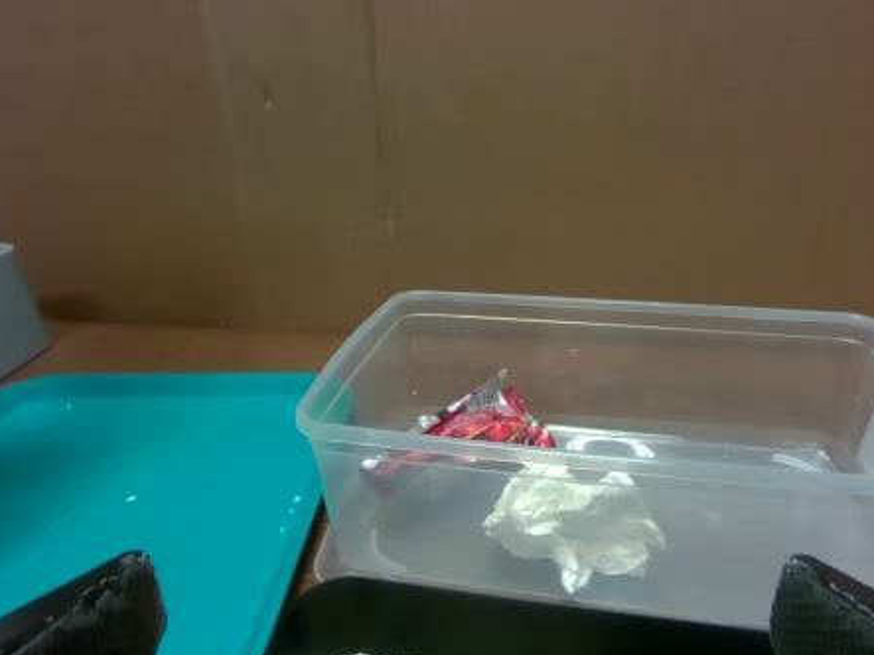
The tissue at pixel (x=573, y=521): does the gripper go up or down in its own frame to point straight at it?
Down.
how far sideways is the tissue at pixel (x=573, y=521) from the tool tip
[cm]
Right by 4.9 cm.
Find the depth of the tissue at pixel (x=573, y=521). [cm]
Approximately 29.6 cm.
